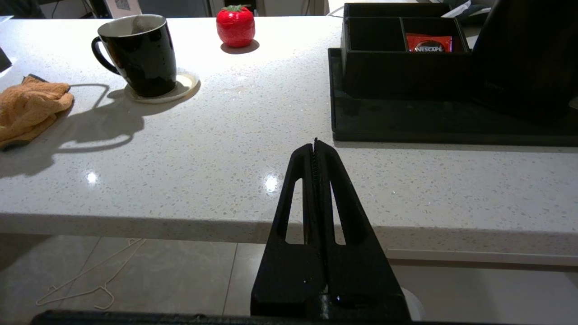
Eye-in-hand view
Operator: Would you say the point at (271, 157) is behind the cup located at (139, 54), depth-wise, from the camera's view? (Y/N)
Robot: N
Operator: What depth does the camera see the point at (53, 95) at in metres?
Robot: around 0.403 m
Operator: dist the point at (425, 149) to the cup located at (139, 54) in metres?
Robot: around 0.382 m
Operator: Say the depth of the point at (188, 84). Measure in metres.
Robot: around 0.452 m
